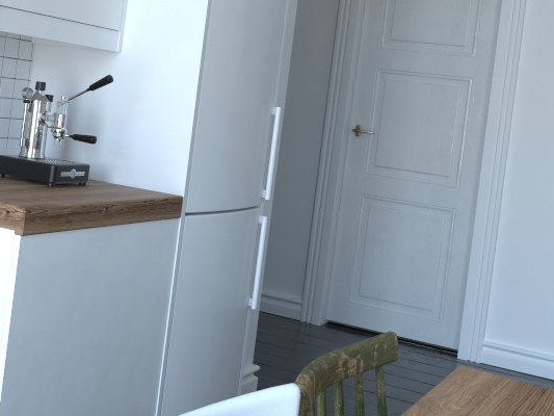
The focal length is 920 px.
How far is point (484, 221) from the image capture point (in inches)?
192

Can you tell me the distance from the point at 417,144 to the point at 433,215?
0.40 metres

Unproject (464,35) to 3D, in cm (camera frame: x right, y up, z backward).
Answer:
(102, 94, -493)

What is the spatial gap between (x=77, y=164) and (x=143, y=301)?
48 centimetres

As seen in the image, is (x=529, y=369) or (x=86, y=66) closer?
(x=86, y=66)

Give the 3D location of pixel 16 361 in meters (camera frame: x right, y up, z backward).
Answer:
(-0.68, -0.39, -2.44)

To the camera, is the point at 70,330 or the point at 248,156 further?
the point at 248,156

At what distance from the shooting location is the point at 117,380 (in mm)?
2894

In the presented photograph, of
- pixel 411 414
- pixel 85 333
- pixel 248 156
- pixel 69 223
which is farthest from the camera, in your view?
pixel 248 156

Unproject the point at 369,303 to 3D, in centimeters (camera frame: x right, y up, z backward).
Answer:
(52, -53, -526)

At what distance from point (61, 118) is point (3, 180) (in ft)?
0.87

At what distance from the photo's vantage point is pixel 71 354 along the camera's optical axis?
2648mm

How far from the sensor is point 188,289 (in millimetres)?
3171

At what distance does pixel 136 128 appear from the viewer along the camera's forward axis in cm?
312

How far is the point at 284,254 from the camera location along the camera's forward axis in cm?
540

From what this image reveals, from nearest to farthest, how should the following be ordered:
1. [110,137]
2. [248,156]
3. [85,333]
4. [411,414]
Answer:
[411,414] → [85,333] → [110,137] → [248,156]

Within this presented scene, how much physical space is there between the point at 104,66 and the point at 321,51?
2.28 m

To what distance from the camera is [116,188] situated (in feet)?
9.93

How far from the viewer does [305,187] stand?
17.5 ft

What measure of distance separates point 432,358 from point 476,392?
3.16 meters

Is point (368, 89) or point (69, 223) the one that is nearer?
point (69, 223)

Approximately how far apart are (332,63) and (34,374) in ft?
10.2

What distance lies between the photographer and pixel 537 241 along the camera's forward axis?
15.7 ft
